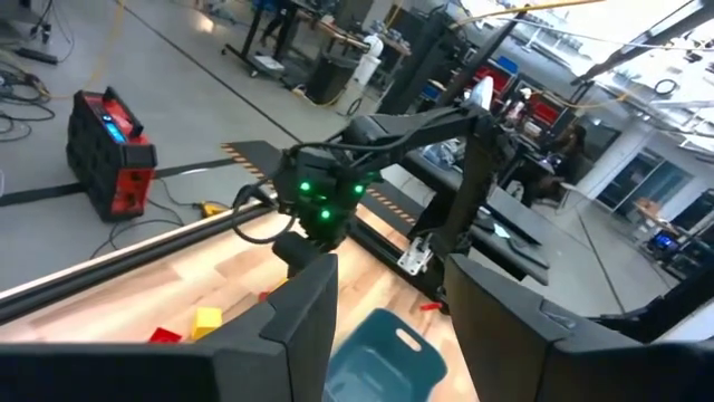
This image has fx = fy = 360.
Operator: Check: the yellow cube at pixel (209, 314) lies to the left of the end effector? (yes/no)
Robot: yes
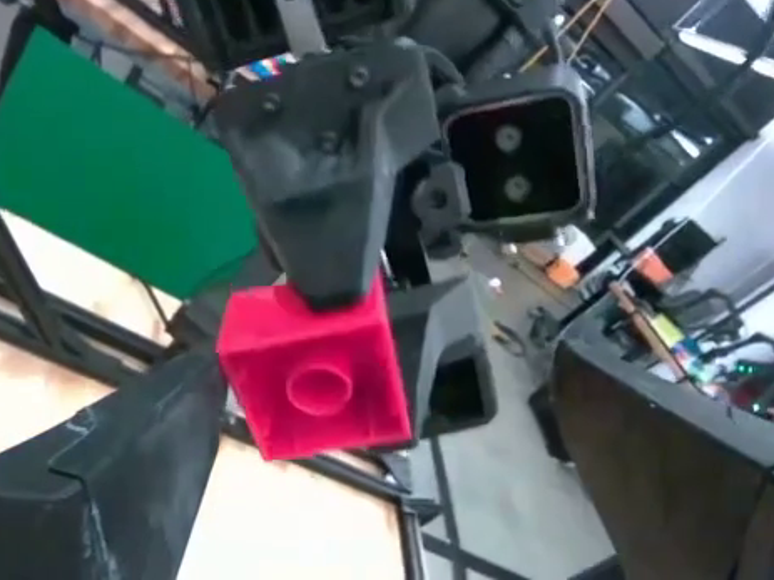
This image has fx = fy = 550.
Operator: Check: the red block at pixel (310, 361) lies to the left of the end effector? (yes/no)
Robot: yes
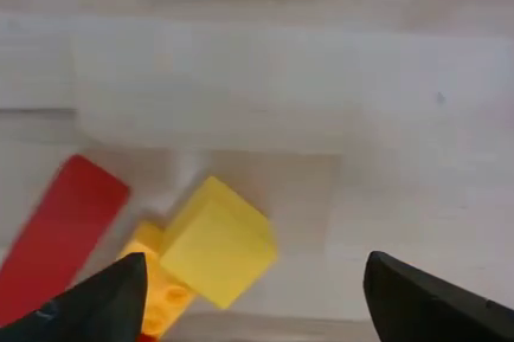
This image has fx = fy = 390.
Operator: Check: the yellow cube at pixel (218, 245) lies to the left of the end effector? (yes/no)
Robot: yes
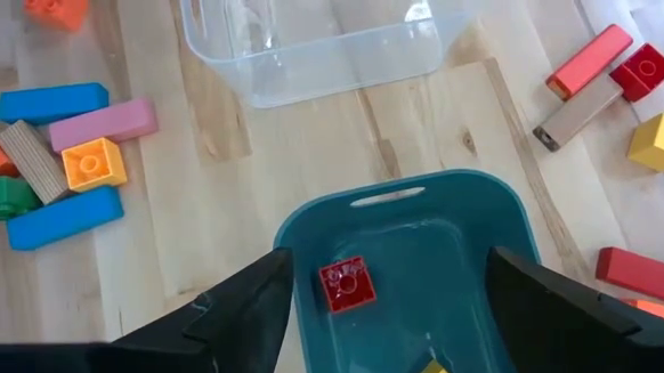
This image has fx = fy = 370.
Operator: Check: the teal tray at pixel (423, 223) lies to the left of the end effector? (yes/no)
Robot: no
